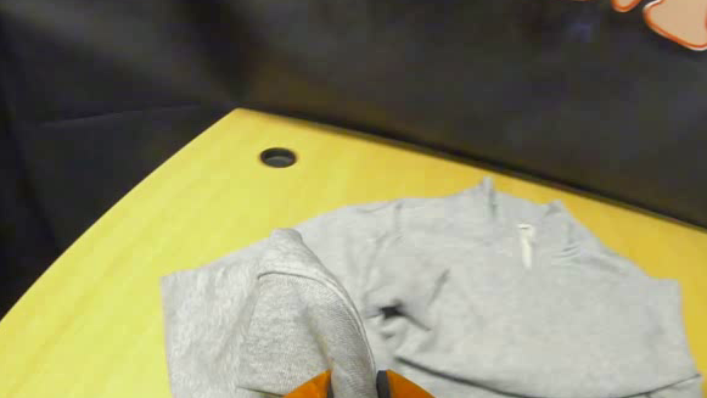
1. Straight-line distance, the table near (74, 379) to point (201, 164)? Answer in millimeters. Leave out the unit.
341
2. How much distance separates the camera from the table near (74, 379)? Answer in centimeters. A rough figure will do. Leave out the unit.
21
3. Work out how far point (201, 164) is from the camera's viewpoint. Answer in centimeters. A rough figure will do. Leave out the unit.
48
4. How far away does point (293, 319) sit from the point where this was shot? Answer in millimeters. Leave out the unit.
162
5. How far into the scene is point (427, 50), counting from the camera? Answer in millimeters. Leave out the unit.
473
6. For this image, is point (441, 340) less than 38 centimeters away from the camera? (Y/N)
Y
